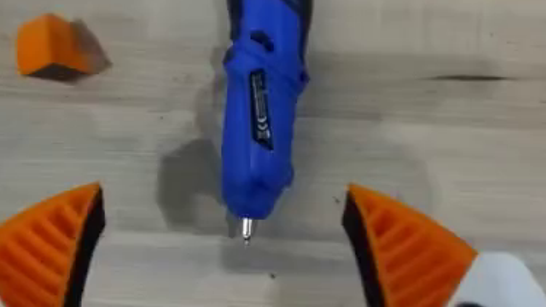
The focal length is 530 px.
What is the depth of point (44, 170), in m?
0.385
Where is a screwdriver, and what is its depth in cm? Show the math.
Position in the image: (265, 72)
Opposite edges: (224, 73), (307, 76)
Apparent size = sqrt((307 - 224)^2 + (76 - 73)^2) = 83 px
True size ≈ 5.4 cm
Depth = focal length * true size / apparent size = 530 * 5.4 / 83 = 34.5 cm
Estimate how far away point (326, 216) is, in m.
0.382
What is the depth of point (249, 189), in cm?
33.7
